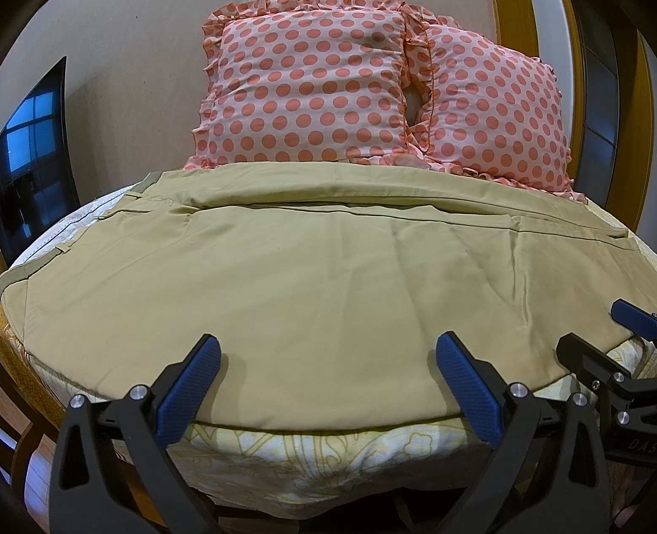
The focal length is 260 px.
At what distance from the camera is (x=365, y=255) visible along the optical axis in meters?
0.174

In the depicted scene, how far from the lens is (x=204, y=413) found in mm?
85

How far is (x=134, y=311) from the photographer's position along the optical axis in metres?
0.129

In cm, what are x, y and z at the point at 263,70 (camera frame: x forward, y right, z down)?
(40.3, -13.4, -39.9)

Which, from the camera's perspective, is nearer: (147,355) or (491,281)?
(147,355)

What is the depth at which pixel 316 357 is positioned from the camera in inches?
4.29

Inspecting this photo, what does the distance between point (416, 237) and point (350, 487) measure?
17.5cm

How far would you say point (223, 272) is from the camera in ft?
0.533

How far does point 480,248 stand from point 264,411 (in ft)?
0.628

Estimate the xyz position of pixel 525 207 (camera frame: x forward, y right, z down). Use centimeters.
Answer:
(28.2, 28.0, -8.5)

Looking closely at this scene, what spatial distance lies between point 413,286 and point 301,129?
0.410 m

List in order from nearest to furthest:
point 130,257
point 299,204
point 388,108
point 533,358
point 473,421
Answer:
point 473,421 → point 533,358 → point 130,257 → point 299,204 → point 388,108

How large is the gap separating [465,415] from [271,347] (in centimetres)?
8.8

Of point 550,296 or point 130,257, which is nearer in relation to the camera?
point 550,296

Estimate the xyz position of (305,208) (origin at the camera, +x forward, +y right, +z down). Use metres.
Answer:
(0.250, -0.023, -0.057)

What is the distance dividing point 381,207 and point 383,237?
2.52 inches

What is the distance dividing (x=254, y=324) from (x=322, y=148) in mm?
409

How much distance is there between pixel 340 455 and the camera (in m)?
0.077

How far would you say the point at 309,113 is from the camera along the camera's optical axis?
427mm

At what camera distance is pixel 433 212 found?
0.242m

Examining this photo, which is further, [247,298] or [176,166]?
[176,166]

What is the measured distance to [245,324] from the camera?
126mm

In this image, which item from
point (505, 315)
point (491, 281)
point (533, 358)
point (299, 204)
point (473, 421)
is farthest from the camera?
point (299, 204)
